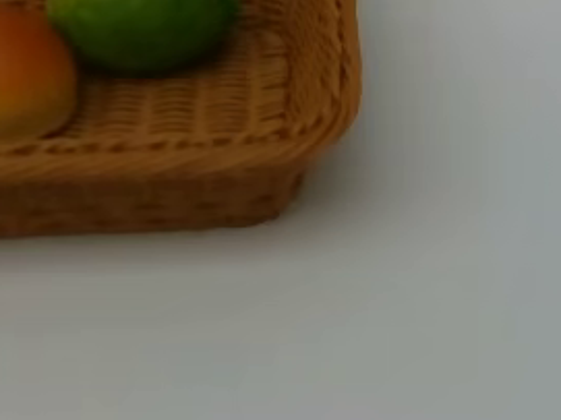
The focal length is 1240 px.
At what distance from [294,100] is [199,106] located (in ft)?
0.16

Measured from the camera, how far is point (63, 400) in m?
0.48

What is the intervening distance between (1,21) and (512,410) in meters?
0.28

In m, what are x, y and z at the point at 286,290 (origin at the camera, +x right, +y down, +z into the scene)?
(0.002, 0.033, 0.516)

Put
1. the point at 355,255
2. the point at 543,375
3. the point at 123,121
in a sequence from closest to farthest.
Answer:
the point at 543,375, the point at 355,255, the point at 123,121

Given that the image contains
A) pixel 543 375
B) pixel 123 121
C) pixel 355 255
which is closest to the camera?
pixel 543 375

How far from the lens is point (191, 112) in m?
0.59

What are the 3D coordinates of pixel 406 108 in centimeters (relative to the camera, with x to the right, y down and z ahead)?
(6.0, -4.8, 59.7)

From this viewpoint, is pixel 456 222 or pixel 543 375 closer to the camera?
pixel 543 375

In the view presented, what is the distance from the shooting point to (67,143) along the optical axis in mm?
495

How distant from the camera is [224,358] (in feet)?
1.61

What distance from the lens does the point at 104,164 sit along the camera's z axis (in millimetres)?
484

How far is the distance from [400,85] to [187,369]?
7.74 inches

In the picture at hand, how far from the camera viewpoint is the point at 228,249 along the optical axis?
0.54 metres

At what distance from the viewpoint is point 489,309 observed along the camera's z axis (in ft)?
1.63

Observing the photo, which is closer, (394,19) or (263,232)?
(263,232)

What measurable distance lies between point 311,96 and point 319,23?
4.2 centimetres

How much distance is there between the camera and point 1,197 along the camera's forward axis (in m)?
0.52

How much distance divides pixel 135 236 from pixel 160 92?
8.7cm

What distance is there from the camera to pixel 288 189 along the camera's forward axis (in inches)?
20.40

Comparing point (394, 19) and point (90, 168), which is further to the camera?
point (394, 19)

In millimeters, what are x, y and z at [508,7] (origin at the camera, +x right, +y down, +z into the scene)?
(117, -104, 649)

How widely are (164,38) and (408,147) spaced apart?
122mm
